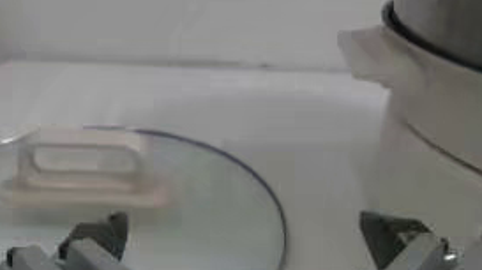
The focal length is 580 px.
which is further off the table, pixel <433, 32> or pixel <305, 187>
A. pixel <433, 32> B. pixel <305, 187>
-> A.
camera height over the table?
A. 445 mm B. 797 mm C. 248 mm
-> C.
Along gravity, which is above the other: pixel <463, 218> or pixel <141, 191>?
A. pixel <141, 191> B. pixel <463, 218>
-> B.
